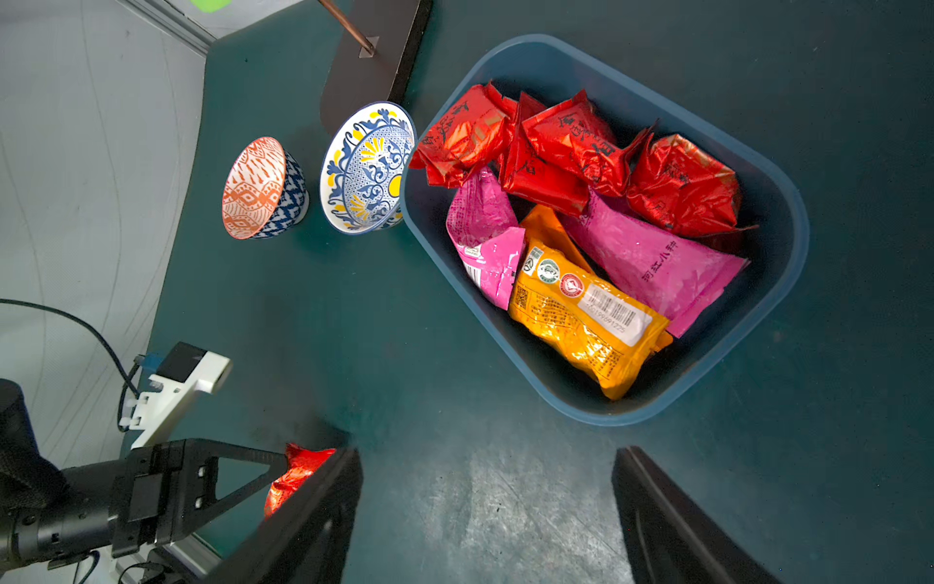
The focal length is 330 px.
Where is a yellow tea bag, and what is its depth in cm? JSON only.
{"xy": [604, 331], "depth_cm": 19.3}
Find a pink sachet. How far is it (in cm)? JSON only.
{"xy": [488, 236], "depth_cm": 24.8}
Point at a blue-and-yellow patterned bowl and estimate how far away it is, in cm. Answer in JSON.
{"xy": [374, 140], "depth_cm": 34.1}
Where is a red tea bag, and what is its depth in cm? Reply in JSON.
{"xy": [569, 136], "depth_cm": 21.4}
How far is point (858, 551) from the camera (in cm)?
17.6
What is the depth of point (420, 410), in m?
0.303
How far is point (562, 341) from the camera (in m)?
0.211
